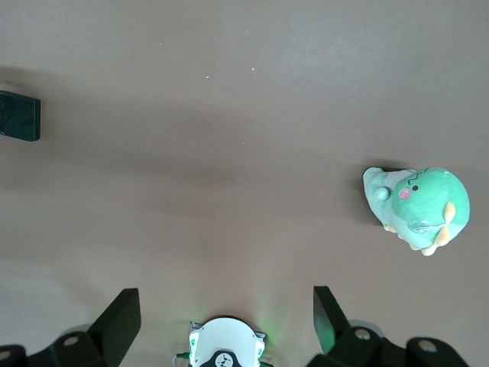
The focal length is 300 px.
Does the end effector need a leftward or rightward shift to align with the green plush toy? right
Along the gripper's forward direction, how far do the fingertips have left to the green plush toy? 259 mm
